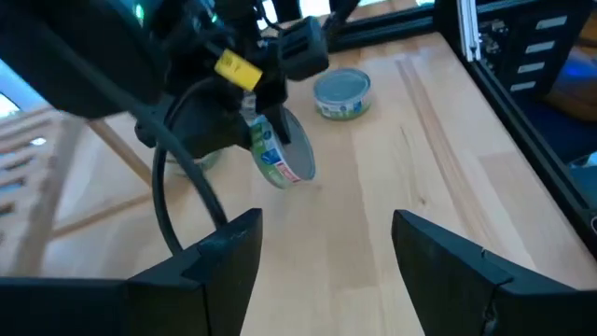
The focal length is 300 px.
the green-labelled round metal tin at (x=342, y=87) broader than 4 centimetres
yes
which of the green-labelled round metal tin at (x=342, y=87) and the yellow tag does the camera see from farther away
the green-labelled round metal tin
